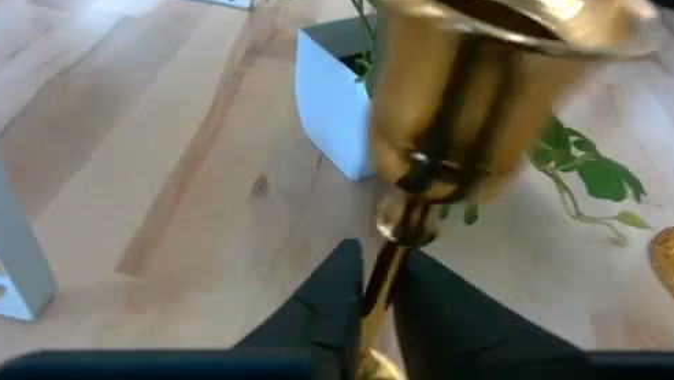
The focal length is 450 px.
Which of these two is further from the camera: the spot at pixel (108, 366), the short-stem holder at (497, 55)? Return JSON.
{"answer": "short-stem holder at (497, 55)"}

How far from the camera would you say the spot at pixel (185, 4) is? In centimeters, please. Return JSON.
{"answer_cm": 37}

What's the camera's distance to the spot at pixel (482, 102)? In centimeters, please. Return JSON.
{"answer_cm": 6}

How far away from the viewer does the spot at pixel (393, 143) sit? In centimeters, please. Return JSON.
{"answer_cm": 7}

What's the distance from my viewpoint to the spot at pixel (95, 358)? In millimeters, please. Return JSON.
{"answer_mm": 35}

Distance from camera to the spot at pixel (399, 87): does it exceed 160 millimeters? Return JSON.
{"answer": false}

